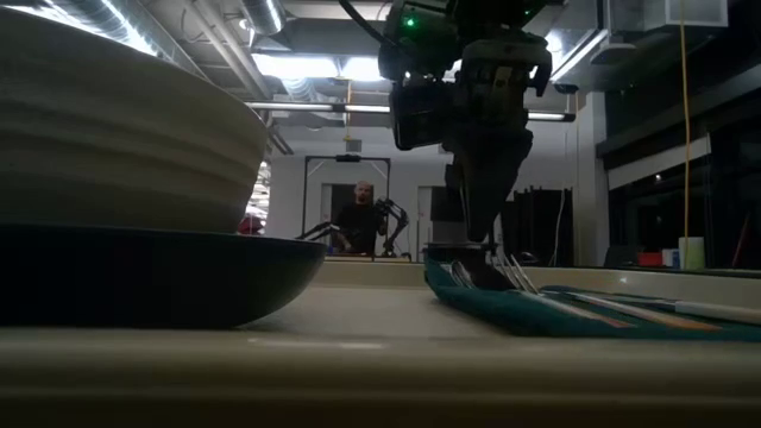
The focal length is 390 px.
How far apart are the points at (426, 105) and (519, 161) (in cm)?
8.8
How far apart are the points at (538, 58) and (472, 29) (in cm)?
15.1
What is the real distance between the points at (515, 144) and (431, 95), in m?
0.077
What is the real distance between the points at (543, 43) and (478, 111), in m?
0.065
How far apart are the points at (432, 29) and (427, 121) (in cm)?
8.5
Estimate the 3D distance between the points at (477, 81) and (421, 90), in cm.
4.7
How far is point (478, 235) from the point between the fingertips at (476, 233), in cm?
0.7
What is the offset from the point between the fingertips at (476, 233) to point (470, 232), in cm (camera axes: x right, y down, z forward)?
-0.3, -0.1, 0.8
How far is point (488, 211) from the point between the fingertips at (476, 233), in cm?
1.9
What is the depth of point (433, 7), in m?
0.362
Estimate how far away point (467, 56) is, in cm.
24.0
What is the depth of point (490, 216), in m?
0.276
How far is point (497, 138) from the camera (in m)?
0.283
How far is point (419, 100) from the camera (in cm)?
31.3
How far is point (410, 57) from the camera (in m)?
0.348
